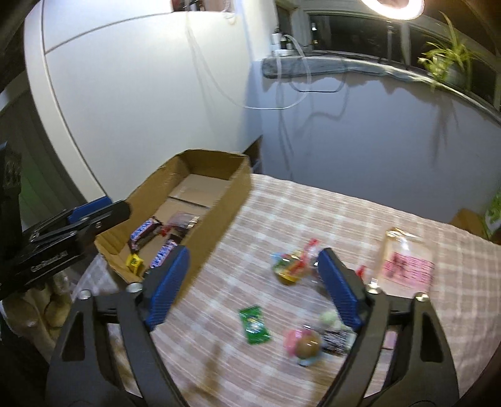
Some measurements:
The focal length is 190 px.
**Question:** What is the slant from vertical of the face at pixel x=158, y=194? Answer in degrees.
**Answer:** 13

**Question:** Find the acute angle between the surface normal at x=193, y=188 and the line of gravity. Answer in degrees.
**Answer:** 3

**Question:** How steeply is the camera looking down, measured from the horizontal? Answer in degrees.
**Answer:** 44

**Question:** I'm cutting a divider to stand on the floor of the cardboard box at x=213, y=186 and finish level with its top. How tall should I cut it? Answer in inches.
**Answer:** 2

